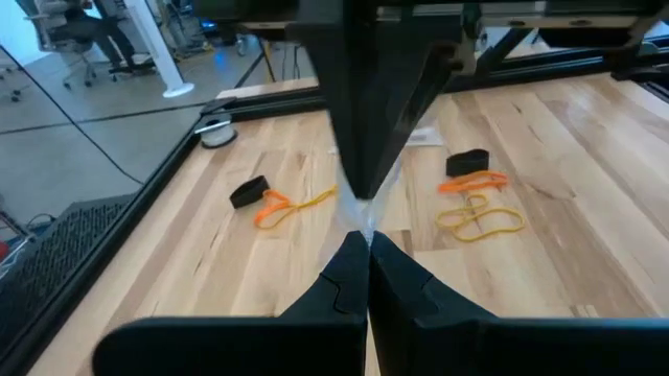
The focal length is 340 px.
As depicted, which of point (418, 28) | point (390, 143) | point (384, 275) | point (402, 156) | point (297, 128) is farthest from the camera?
point (297, 128)

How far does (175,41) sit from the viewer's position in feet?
13.29

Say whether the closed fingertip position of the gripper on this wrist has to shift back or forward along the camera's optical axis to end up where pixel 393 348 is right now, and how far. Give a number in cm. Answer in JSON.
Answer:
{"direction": "back", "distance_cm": 3.7}

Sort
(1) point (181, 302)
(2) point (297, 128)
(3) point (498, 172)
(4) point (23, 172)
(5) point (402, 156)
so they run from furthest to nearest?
(4) point (23, 172)
(2) point (297, 128)
(5) point (402, 156)
(3) point (498, 172)
(1) point (181, 302)

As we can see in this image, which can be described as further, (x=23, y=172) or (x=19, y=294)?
(x=23, y=172)

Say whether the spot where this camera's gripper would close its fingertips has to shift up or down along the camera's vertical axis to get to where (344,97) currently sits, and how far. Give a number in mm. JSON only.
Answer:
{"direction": "up", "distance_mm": 59}

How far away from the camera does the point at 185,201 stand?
1.584ft

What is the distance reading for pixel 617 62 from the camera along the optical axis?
1.782 ft

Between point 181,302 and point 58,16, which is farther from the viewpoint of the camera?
point 58,16

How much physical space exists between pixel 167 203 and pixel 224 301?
0.730ft

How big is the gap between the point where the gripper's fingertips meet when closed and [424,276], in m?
0.04

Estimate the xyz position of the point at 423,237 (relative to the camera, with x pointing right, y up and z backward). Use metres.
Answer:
(0.090, -0.047, -0.351)

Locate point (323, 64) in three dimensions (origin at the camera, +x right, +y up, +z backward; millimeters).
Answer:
(-6, 53, -140)

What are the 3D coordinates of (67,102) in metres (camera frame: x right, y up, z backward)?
(-3.024, 0.997, -3.754)

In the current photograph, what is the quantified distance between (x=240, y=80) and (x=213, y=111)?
2.85m

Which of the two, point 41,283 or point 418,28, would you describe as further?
point 41,283

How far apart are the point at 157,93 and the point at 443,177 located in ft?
12.26

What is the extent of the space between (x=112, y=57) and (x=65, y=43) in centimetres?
57.0

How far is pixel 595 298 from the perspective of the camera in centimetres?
27.0

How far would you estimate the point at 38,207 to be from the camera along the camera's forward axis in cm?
210.0

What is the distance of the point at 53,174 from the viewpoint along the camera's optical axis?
7.944 ft

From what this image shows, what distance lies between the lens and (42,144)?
9.598 ft

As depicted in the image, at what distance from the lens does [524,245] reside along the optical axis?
32.1 cm

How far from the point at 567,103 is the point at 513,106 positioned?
2.86 inches

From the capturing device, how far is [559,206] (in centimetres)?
35.0

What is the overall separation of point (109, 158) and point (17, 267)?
2076 millimetres

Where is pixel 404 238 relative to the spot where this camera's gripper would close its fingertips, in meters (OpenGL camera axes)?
(0.060, -0.030, -0.245)
